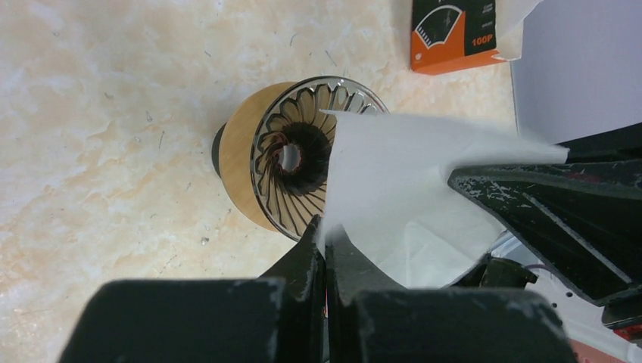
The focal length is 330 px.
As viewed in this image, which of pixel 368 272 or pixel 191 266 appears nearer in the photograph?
pixel 368 272

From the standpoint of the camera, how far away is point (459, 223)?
162 millimetres

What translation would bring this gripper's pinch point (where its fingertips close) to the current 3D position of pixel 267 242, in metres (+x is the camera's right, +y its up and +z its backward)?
(-0.073, -0.057, -0.260)

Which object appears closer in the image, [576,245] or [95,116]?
[576,245]

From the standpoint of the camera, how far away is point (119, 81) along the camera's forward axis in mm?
316

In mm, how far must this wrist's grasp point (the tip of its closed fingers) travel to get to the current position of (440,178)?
60

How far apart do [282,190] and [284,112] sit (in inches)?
2.73

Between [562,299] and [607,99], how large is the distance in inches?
15.15

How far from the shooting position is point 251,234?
1.305ft

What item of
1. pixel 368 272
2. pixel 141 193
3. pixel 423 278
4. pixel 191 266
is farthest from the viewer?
pixel 191 266

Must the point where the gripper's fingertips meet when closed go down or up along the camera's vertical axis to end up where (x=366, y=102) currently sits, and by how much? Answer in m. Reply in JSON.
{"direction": "up", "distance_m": 0.073}

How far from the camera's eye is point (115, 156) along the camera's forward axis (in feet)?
1.055

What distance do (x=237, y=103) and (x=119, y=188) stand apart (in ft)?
0.496

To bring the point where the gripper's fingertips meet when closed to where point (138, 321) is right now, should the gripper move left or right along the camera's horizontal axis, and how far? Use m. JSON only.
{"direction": "left", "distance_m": 0.018}

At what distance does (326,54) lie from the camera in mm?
419

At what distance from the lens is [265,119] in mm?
186

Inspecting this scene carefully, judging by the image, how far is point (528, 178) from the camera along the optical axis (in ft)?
0.429

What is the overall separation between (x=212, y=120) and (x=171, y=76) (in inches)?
2.34

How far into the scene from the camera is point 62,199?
305 millimetres

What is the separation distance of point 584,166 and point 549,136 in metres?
0.656

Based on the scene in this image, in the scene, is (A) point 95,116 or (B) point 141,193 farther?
(B) point 141,193

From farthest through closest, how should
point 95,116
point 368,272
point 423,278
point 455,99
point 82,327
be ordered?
point 455,99 → point 95,116 → point 423,278 → point 368,272 → point 82,327

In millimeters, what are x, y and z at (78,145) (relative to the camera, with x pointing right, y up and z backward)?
(-235, 34, -306)

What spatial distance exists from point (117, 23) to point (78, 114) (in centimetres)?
9.5

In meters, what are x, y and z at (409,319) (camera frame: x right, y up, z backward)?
(0.008, -0.013, -0.031)

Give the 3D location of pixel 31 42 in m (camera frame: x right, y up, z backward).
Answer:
(-0.257, 0.121, -0.282)

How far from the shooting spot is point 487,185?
14.8 centimetres
